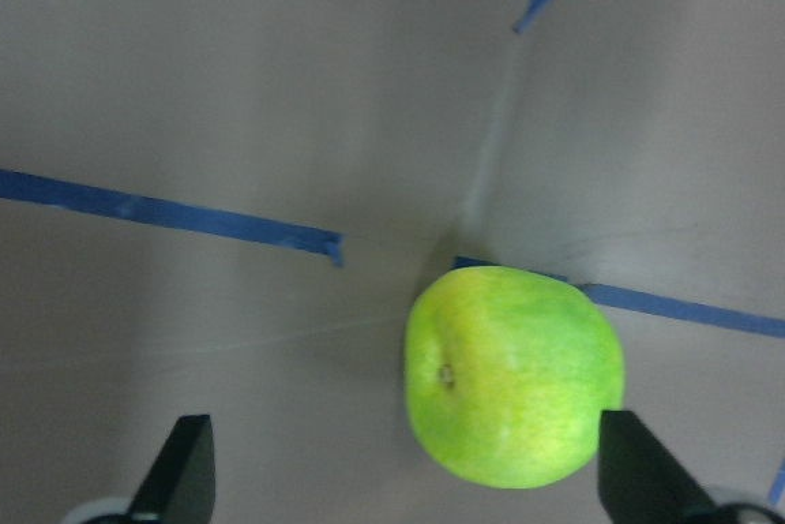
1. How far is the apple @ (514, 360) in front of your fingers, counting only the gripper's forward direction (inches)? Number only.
1.9
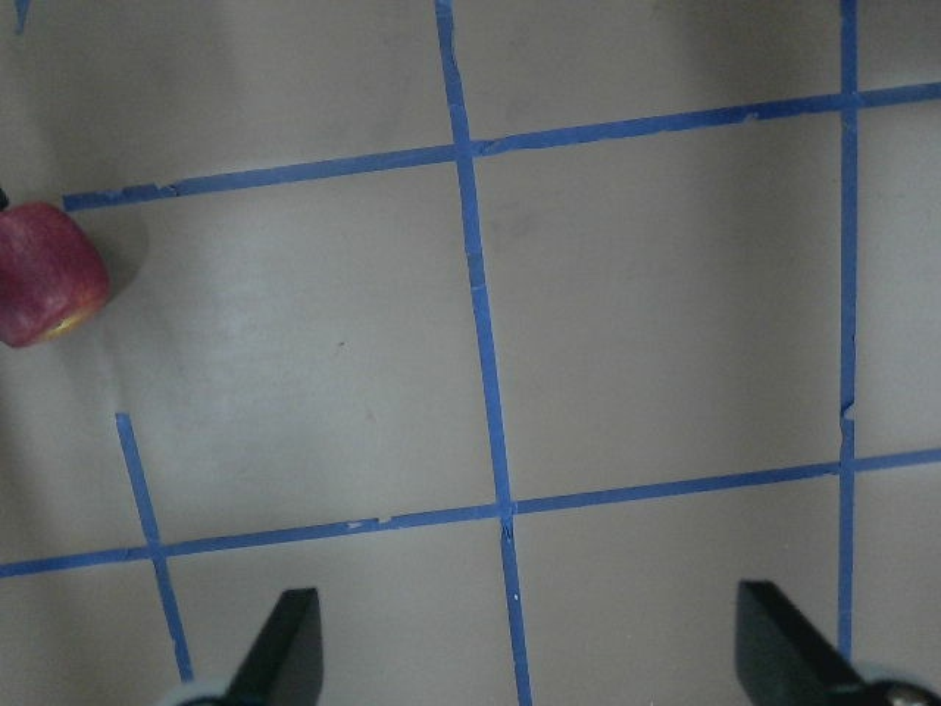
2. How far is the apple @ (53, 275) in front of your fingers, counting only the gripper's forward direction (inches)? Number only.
8.7
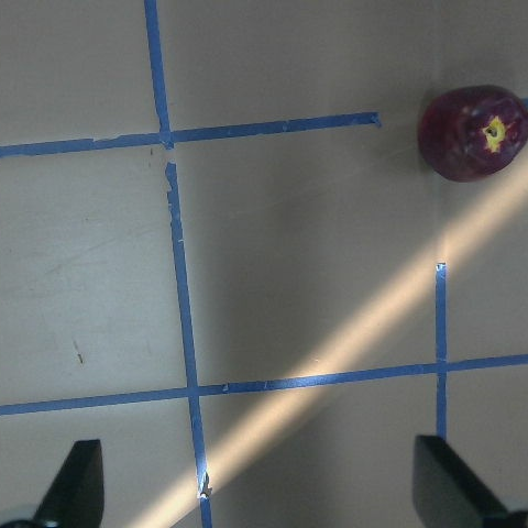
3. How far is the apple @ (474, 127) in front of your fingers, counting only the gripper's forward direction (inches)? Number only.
9.3
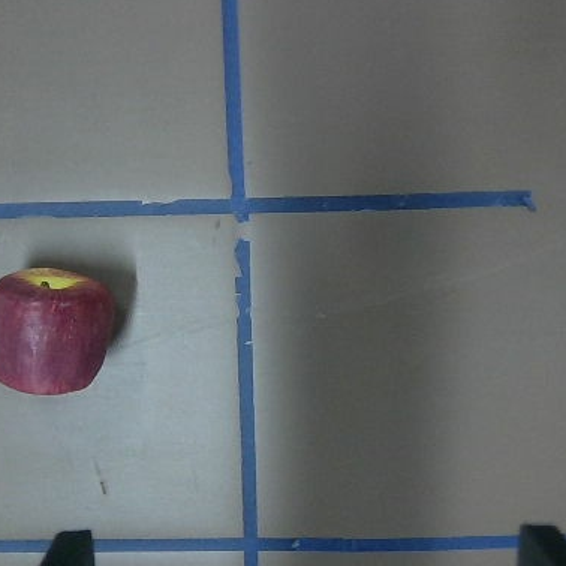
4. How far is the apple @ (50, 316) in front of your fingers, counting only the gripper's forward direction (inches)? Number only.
9.3
